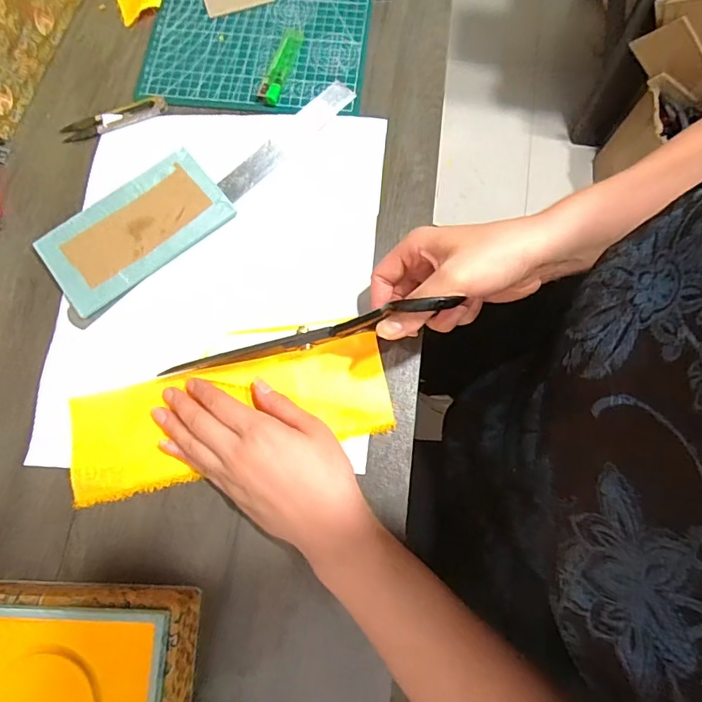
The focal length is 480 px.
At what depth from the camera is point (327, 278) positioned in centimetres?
41.4

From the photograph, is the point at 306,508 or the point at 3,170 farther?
the point at 3,170

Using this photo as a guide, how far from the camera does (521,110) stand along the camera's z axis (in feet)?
4.26

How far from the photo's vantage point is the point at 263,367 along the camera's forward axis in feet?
1.27

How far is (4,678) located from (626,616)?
0.37 meters

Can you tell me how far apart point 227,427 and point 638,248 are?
27.6cm

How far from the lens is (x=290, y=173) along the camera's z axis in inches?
17.32

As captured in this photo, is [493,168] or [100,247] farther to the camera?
[493,168]

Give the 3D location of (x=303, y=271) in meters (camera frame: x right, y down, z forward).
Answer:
(-0.041, -0.069, 0.417)

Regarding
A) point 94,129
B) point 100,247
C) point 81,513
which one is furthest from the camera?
point 94,129

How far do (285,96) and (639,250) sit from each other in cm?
35.2

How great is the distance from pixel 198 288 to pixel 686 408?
0.35 m

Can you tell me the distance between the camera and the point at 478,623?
31.0 centimetres

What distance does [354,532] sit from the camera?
31.1cm

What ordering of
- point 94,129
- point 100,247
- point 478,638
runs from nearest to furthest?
point 478,638
point 100,247
point 94,129

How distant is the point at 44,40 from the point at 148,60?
0.325 ft

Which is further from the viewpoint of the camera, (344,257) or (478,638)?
(344,257)

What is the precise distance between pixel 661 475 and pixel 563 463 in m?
0.06

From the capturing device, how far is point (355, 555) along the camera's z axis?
310 mm

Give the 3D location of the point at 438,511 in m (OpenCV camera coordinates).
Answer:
(0.086, 0.158, 0.477)

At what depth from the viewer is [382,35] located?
1.598 ft

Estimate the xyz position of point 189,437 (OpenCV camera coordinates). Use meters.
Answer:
(-0.119, 0.064, 0.356)

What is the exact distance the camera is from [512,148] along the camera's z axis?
1295 millimetres
